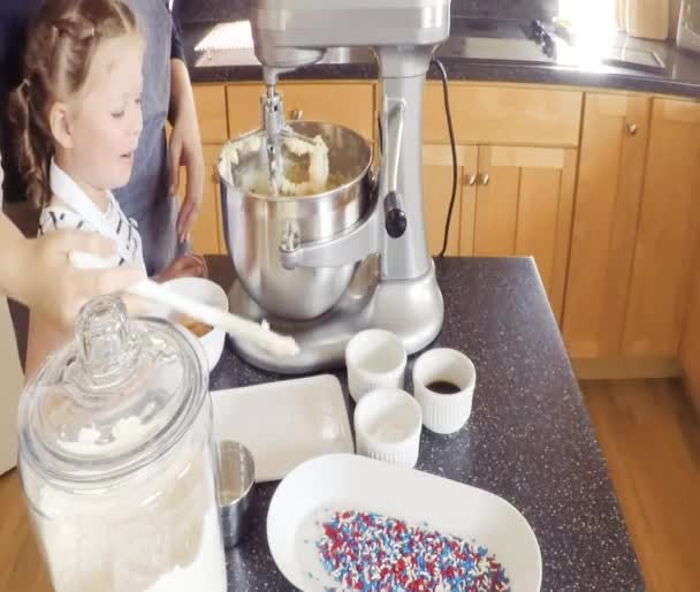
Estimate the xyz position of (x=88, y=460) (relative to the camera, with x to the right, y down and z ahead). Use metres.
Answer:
(-0.18, 0.11, 0.58)

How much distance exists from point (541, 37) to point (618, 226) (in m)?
0.51

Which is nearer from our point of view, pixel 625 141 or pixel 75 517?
pixel 75 517

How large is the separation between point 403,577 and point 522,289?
516mm

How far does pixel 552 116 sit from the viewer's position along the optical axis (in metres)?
1.98

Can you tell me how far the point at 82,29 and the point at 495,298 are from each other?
616 mm

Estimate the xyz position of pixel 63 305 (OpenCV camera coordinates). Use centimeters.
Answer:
(-24, 1, 70)

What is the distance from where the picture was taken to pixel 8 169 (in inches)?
41.8

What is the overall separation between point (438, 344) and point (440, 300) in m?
0.06

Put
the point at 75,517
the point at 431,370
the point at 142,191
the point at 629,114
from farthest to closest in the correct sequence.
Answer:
1. the point at 629,114
2. the point at 142,191
3. the point at 431,370
4. the point at 75,517

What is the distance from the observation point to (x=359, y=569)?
0.77m

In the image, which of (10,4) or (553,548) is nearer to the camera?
(553,548)

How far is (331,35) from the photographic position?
0.87m

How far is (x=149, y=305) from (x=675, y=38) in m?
1.71

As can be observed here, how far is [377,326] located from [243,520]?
32 cm

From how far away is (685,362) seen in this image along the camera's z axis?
2225mm

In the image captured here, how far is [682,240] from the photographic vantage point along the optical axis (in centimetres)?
210

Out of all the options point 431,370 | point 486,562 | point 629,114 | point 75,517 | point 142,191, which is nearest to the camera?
point 75,517

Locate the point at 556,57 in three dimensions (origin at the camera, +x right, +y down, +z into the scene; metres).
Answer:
(0.49, -0.56, 2.02)

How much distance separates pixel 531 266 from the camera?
4.00 ft

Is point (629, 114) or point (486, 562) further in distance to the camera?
point (629, 114)

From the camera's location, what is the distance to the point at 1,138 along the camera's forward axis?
1045 mm

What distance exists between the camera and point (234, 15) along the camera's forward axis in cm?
234
